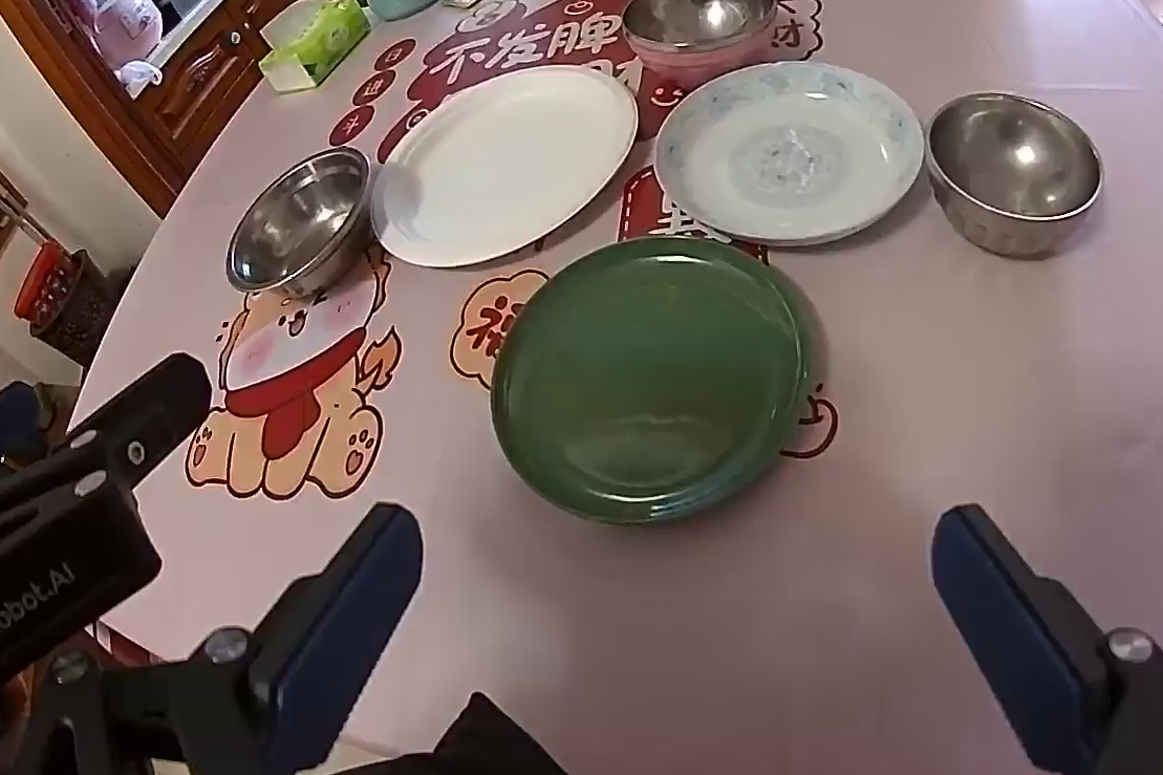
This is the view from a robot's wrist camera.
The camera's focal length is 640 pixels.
Out of the green plate at (654,380) and the steel bowl at (302,223), which is closer in? The green plate
Looking at this photo, what's the depth of the pink bowl at (705,50) in centimeters? Roughly is fine. Say it as you would aloud. Forty-three centimetres
hey which is further back, the worktop or the blue plate at (790,155) The blue plate
The white plate at (507,164) or the tissue box, which one's closer? The white plate
check: width of the green plate at (654,380) < 40 centimetres? Yes
